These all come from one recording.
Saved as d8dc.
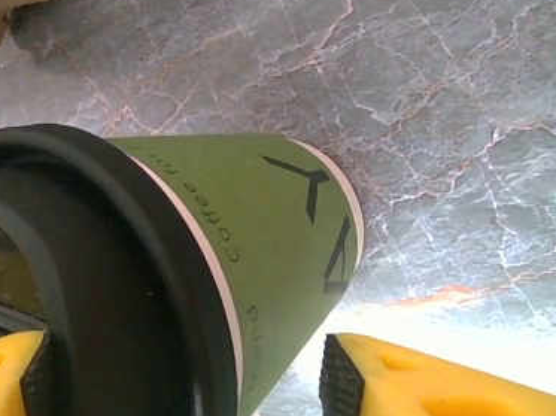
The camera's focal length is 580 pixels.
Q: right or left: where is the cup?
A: Left.
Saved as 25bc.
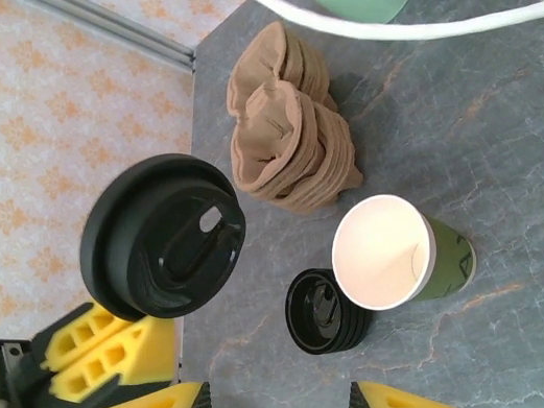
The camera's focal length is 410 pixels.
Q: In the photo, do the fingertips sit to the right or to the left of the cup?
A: Left.
